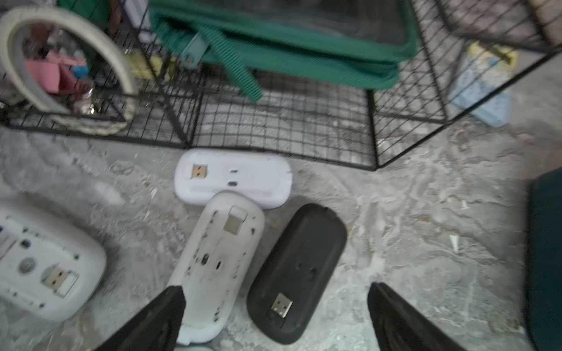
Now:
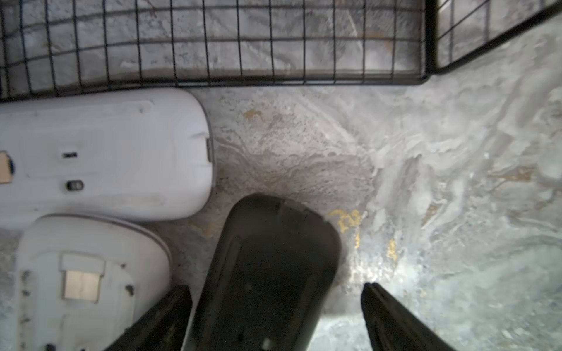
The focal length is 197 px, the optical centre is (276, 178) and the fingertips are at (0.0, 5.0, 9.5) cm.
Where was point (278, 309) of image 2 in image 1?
[320, 254]
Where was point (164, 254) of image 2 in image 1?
[264, 222]
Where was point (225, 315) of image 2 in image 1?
[294, 252]
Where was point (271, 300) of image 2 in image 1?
[316, 246]
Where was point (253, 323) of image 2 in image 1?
[307, 258]
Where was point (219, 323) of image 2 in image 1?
[290, 255]
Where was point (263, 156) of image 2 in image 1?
[305, 191]
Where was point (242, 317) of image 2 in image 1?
[302, 255]
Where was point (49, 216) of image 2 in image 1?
[224, 191]
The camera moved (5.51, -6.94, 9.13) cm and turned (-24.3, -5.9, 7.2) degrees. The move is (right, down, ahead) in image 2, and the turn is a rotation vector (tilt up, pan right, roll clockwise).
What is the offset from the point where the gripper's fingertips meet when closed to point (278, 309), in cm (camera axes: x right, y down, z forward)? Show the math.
In image 1: (320, 254)
Lens distortion: small
Without the rotation = (320, 254) rotated by (24.3, 5.9, -7.2) degrees = (342, 161)
Shift in y = 161 - 309 = -148 px
Pixels from centre = 161 - 178 = -17 px
Depth = (focal length * move down - pixels from centre * move ahead) / shift = (197 * (-6.94) - (-17) * 9.13) / (-148) = (-1367.18 - (-155.21)) / (-148) = -1211.97 / (-148) = 8.2 cm
Right of the camera: about 0.1 cm
Down from the camera: about 5.1 cm
Offset = (right, down, depth) - fingertips = (0.1, 5.1, 8.2) - (0.0, 5.0, 9.5) = (0.1, 0.1, -1.3) cm
Between the fingers? yes
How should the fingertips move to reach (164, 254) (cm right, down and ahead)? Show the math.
In image 1: (264, 222)
Lens distortion: small
Without the rotation = (264, 222) rotated by (24.3, 5.9, -7.2) degrees = (285, 137)
Shift in x = 285 - 164 = 121 px
Pixels from centre = 285 - 276 = 9 px
Depth = (focal length * move right - pixels from centre * move ahead) / shift = (197 * 5.51 - 9 * 9.13) / 121 = (1085.47 - 82.17) / 121 = 1003.3 / 121 = 8.3 cm
Right of the camera: about -4.7 cm
Down from the camera: about 3.0 cm
Offset = (right, down, depth) - fingertips = (-4.7, 3.0, 8.3) - (0.0, 5.0, 9.5) = (-4.7, -2.0, -1.2) cm
Between the fingers? no
